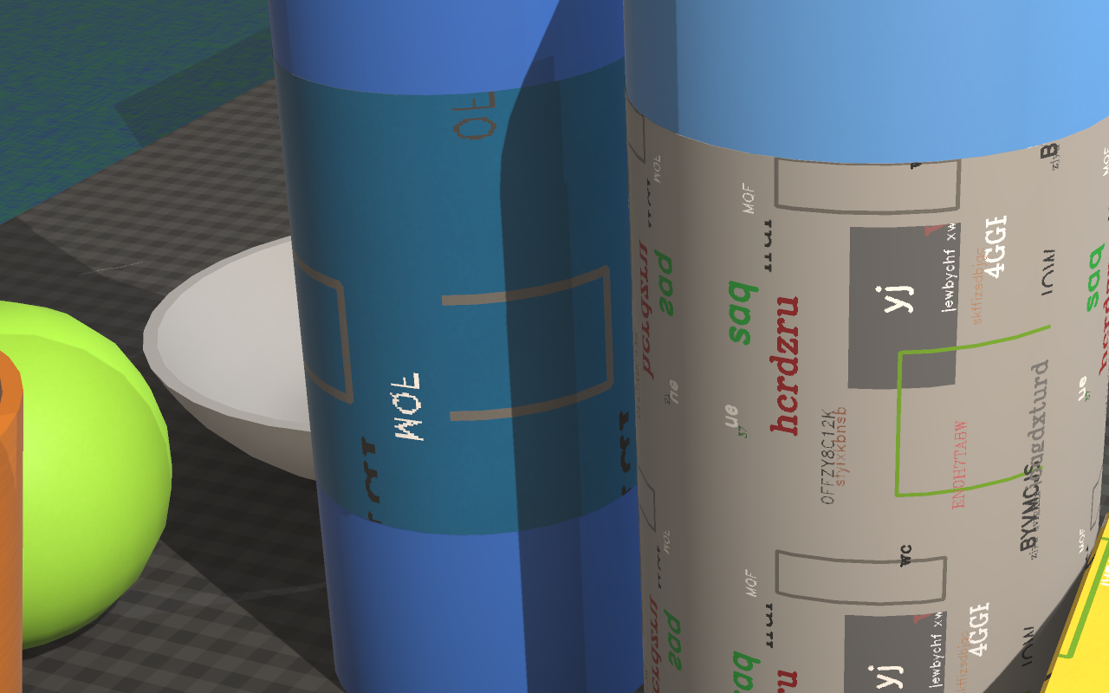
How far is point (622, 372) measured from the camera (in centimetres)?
35.7

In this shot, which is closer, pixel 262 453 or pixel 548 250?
pixel 548 250

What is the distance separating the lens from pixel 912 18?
26.8 cm

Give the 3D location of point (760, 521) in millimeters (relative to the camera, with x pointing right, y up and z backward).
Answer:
(29, -24, -303)

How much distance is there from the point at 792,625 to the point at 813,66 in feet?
0.270

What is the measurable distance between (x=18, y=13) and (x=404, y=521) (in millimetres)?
3440

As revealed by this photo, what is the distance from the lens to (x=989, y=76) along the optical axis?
0.893ft

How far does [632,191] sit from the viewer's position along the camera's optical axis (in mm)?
309

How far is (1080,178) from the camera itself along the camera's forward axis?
0.940 feet

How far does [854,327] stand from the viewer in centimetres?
28.5

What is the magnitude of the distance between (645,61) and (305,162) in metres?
0.071

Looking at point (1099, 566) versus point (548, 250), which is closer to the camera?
point (1099, 566)

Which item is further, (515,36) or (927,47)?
(515,36)

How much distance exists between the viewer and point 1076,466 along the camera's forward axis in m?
0.307

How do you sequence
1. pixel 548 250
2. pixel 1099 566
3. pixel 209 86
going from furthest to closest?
pixel 209 86
pixel 548 250
pixel 1099 566

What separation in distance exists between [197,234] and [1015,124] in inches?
14.01

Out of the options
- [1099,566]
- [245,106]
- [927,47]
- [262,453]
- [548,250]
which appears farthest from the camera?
[245,106]

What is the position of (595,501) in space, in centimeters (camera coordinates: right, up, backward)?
(0.7, -2.6, -36.0)

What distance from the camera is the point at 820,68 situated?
27.2 centimetres

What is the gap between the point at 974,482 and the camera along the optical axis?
0.971 feet

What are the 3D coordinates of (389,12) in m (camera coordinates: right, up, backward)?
(-0.024, 0.049, -0.320)

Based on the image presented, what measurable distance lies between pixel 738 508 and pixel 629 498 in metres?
0.064

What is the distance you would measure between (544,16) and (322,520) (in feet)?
0.339
